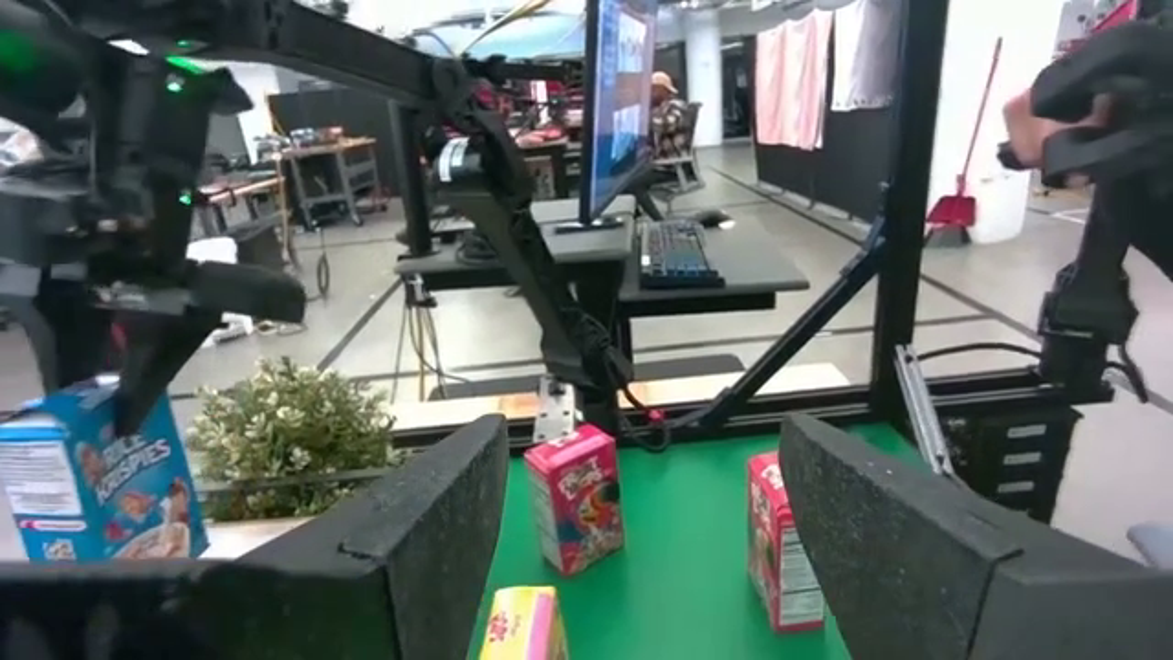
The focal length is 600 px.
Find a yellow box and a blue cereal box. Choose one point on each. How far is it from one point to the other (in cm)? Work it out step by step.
Yellow box: at (523, 631), depth ~ 34.3 cm
Blue cereal box: at (99, 492), depth ~ 31.3 cm
Difference across the image ~ 23.9 cm
Depth difference = 34.3 - 31.3 = 3.0 cm
Distance = sqrt(difference across the image**2 + depth difference**2) = sqrt(23.9**2 + 3.0**2) = 24.1 cm
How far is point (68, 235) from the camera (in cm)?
29.5
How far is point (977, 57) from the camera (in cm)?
379.8
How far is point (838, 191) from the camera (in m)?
5.25
